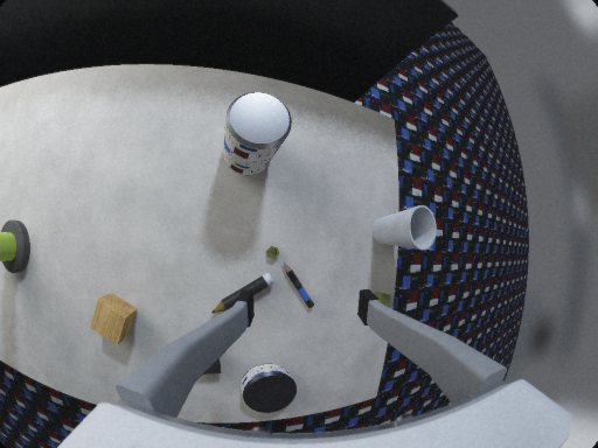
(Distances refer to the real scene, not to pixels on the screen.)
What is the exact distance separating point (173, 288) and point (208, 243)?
0.084 m

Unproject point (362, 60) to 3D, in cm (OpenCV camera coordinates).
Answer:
(15.5, -40.0, 44.6)

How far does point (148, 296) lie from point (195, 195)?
16.2 cm

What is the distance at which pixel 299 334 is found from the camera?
337 mm

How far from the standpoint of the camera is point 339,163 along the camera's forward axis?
0.383m

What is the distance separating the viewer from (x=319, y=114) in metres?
0.379

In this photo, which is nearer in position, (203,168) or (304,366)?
(203,168)

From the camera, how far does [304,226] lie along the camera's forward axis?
353 mm

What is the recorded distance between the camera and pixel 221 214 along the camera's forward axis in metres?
0.312

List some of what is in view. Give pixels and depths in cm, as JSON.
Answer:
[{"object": "cube", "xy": [383, 298], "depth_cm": 37.0}, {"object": "cup", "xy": [401, 230], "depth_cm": 31.7}, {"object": "nut", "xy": [276, 250], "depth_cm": 32.6}, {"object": "block", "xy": [112, 317], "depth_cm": 20.7}, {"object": "can", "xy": [254, 132], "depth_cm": 22.4}, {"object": "pencil", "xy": [298, 286], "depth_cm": 33.2}]

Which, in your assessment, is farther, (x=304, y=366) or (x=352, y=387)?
(x=352, y=387)

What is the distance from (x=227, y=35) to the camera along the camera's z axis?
38.1cm

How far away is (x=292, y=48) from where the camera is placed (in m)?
0.431

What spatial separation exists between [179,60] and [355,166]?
53.5 centimetres

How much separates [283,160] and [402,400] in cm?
200.9

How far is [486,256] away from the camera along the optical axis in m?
1.820

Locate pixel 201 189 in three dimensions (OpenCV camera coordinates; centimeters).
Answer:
(-13.9, -4.9, 30.4)

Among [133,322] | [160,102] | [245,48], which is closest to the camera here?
[133,322]
